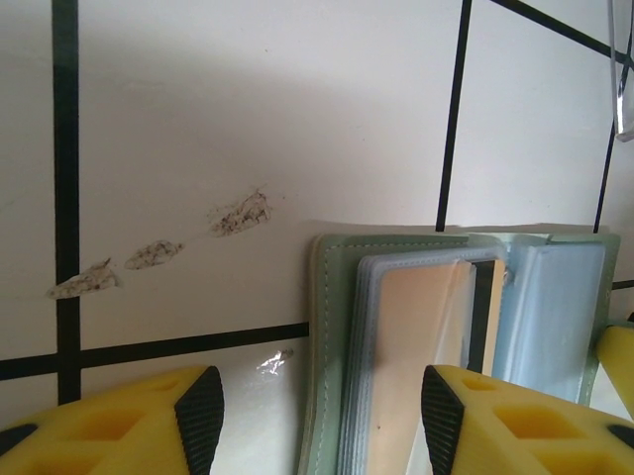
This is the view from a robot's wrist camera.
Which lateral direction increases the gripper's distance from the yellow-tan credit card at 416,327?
left

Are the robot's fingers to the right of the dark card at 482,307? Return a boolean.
false

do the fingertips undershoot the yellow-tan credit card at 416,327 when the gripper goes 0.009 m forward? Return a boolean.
true

